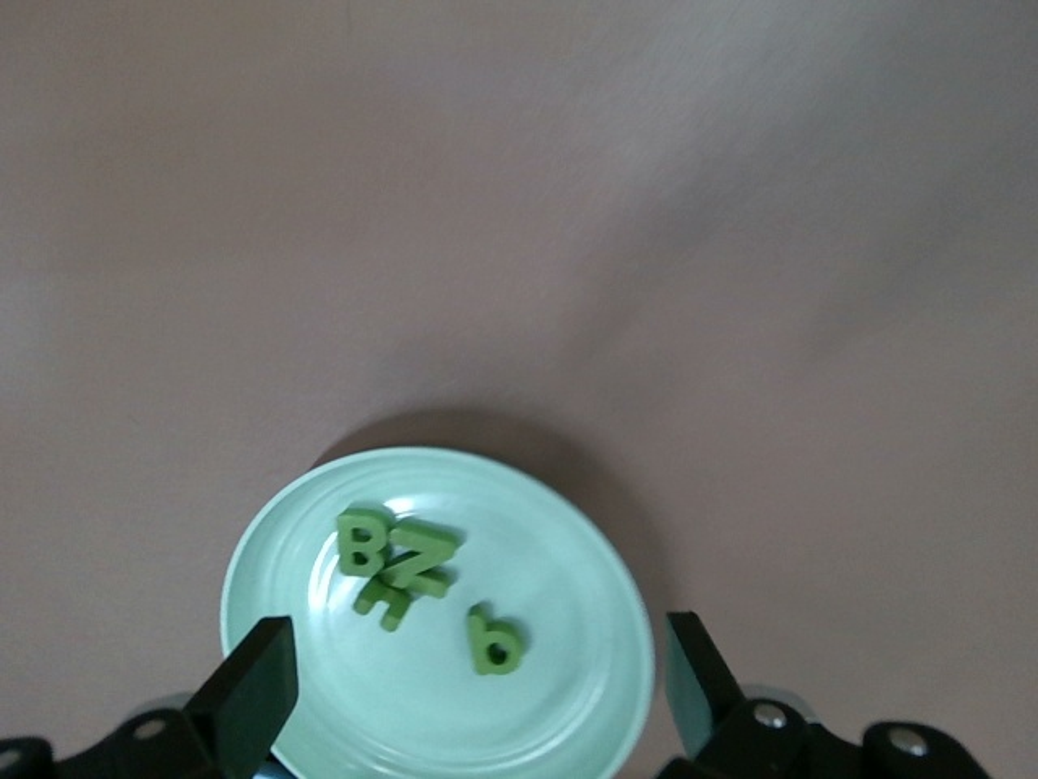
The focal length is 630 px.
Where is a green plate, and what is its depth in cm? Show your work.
Position in the image: (394, 705)
Endpoints: (223, 613), (644, 613)
Size in pixels = 644 − 223 = 421 px
Real size ≈ 19.2 cm
Depth = focal length × real size ÷ size in pixels = 630 × 19.2 ÷ 421 = 28.7 cm
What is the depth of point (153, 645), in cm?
33.0
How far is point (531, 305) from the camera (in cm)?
26.7
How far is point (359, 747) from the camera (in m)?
0.317
